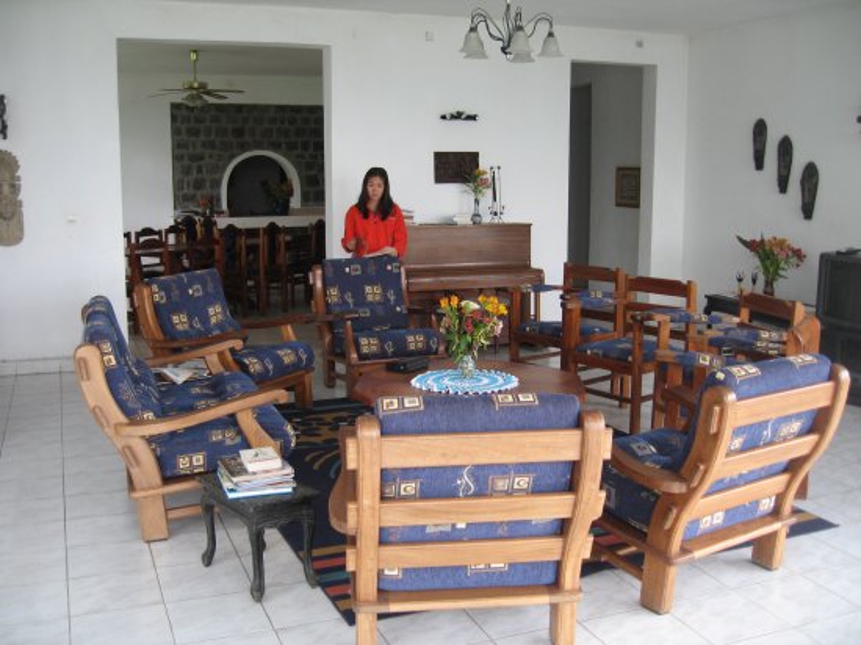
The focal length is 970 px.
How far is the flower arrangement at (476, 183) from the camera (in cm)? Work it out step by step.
Opposite edges: (479, 168), (479, 199)
True size: about 26.4 cm
Size in the image = 199 - 168 = 31 px
Distance from the camera = focal length * true size / size in the image = 970 * 26.4 / 31 = 826.1 cm
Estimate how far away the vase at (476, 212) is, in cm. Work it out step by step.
Opposite edges: (476, 196), (476, 224)
True size: about 23.0 cm
Size in the image = 224 - 196 = 28 px
Distance from the camera = focal length * true size / size in the image = 970 * 23.0 / 28 = 796.8 cm
